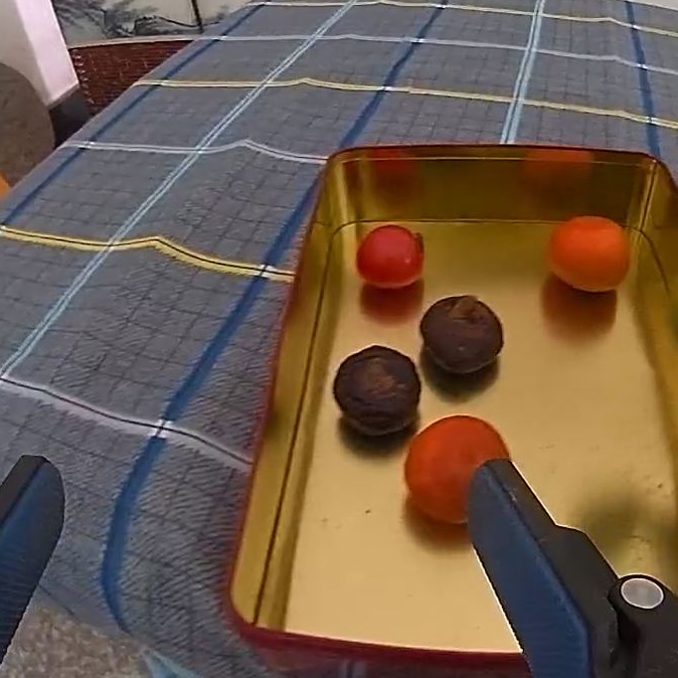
> Width across the red fruit @ <390, 253>, please. Use centimetres.
3.1cm
> Which is nearer in depth, the red fruit @ <390, 253> or the dark fruit @ <463, 335>?
the dark fruit
